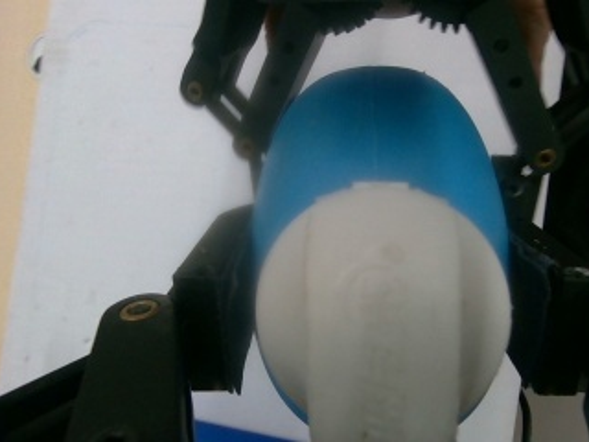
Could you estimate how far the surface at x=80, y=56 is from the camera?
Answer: 16.7 inches
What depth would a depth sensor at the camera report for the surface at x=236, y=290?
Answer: 3.2 inches
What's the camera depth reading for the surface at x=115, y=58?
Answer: 16.4 inches
